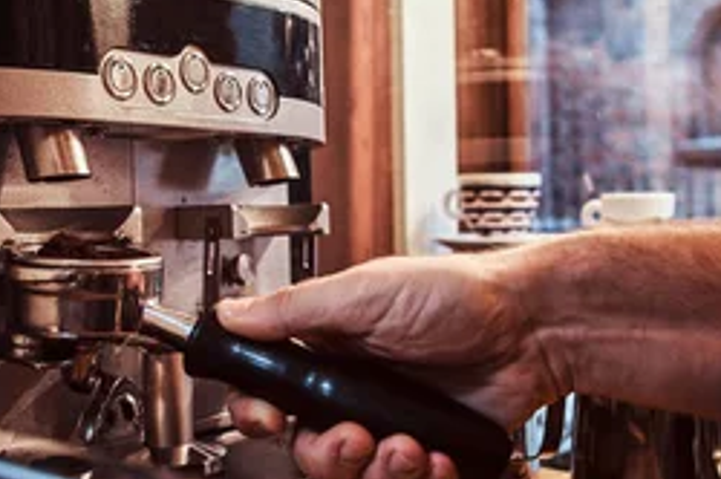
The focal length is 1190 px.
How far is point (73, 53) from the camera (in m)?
0.51
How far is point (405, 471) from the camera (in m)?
0.48
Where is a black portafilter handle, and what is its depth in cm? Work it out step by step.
Pixel: (338, 393)
Endpoints: (142, 321), (511, 454)
Span in pixels = sqrt((511 - 142)^2 + (454 - 321)^2) = 392 px
True span ≈ 15.0 cm
Depth = focal length * true span / span in pixels = 1190 * 15.0 / 392 = 45.5 cm
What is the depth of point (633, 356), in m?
0.53
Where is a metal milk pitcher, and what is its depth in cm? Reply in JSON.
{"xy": [664, 468], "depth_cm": 58.6}
